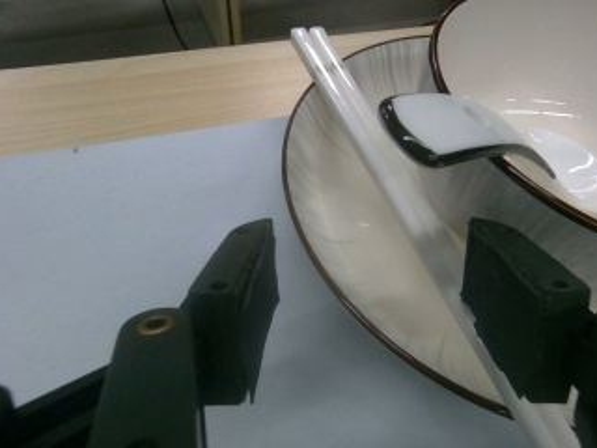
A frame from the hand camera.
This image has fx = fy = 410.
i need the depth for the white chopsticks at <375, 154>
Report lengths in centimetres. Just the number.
12.2
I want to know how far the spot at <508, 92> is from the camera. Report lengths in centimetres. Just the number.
14.7
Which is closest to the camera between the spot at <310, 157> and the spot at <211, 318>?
spot at <211, 318>
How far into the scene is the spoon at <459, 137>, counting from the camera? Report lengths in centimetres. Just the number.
7.2
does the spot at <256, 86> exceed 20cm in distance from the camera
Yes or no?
Yes
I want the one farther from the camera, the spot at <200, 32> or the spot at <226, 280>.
spot at <200, 32>
